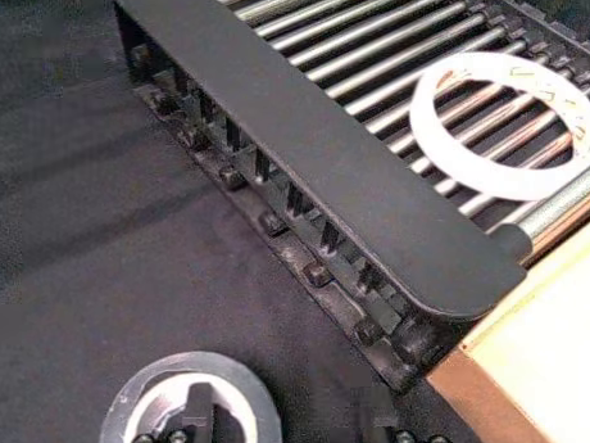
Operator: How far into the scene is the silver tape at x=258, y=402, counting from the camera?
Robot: The depth is 17.1 cm.
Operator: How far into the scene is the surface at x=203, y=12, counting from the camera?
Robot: The depth is 18.1 cm.
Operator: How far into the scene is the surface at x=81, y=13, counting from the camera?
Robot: The depth is 31.7 cm.
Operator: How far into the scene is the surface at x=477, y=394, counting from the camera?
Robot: The depth is 17.5 cm.
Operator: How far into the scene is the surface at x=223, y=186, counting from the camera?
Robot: The depth is 23.9 cm.
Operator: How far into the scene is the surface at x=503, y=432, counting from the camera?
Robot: The depth is 17.2 cm.
